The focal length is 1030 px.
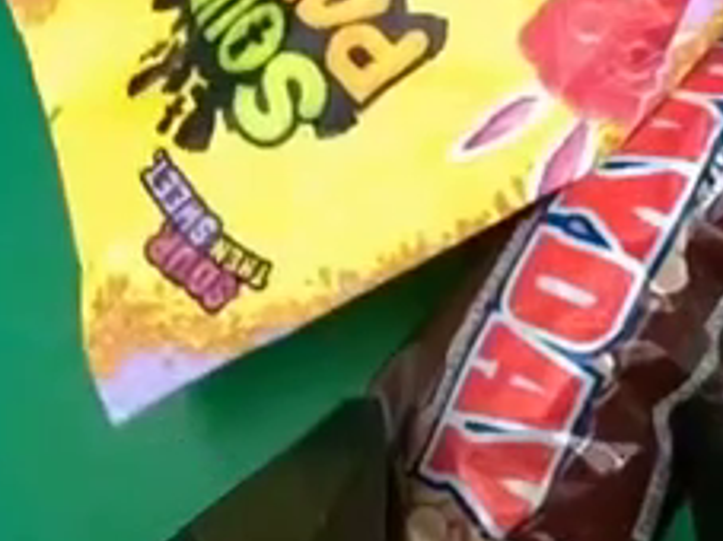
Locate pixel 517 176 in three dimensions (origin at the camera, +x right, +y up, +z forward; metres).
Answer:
(0.014, 0.009, 0.095)

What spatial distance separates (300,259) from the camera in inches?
3.96

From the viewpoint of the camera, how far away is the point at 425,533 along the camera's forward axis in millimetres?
95

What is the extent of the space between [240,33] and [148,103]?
0.042 ft

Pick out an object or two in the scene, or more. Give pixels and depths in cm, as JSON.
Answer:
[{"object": "brown PayDay bar", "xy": [619, 329], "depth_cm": 9.1}, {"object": "yellow Sour Patch pack", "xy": [304, 42], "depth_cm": 10.6}]

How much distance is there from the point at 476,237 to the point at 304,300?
0.058 feet

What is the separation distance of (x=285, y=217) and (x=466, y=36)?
0.082ft

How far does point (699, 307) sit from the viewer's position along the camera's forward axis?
0.092 m

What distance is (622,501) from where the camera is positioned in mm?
93

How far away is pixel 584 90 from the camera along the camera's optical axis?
0.310 feet

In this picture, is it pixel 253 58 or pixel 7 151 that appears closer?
pixel 253 58

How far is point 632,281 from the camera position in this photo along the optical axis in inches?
3.60

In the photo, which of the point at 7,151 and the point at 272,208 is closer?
the point at 272,208

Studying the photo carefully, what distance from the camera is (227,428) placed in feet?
0.409

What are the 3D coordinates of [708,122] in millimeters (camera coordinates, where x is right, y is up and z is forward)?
(31, 13, 92)

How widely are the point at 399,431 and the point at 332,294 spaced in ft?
0.048

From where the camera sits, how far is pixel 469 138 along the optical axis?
9.7cm
